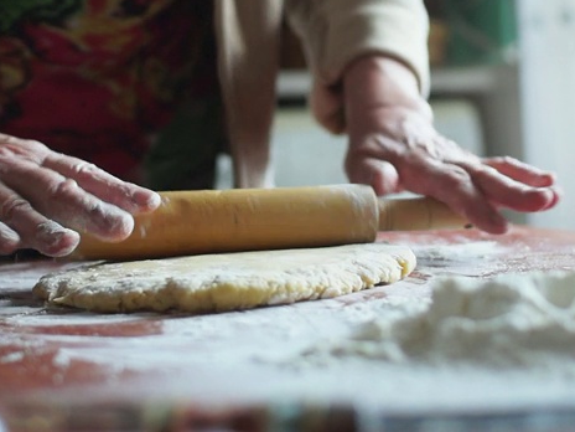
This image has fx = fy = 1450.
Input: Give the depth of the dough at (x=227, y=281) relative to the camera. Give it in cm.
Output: 98.8
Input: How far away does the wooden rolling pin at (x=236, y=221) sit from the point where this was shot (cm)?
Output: 112.6
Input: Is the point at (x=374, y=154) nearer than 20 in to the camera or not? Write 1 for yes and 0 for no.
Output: 0
